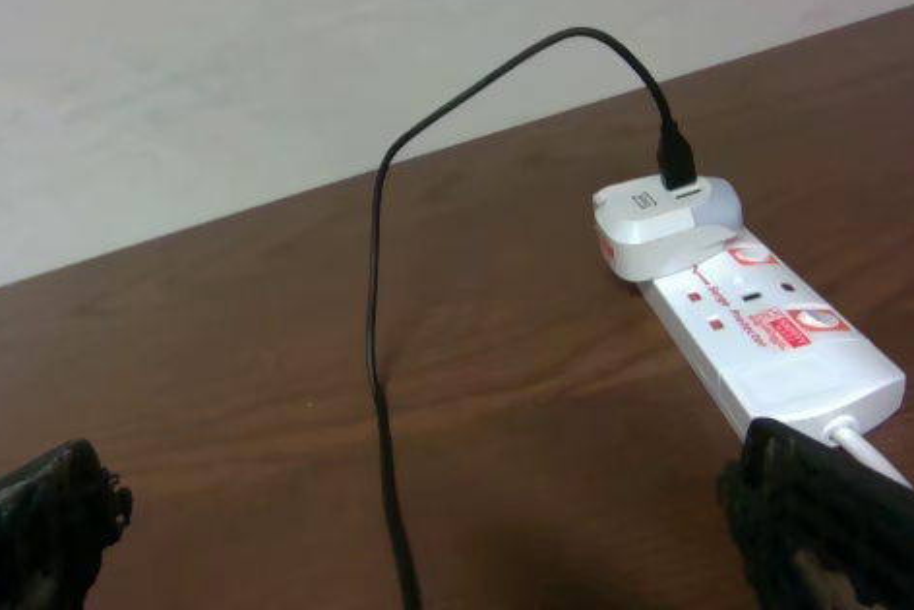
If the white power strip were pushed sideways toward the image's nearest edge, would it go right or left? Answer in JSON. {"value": "right"}
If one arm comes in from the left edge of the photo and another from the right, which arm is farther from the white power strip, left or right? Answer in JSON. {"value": "left"}
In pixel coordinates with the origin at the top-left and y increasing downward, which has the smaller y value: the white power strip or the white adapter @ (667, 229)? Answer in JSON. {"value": "the white adapter"}
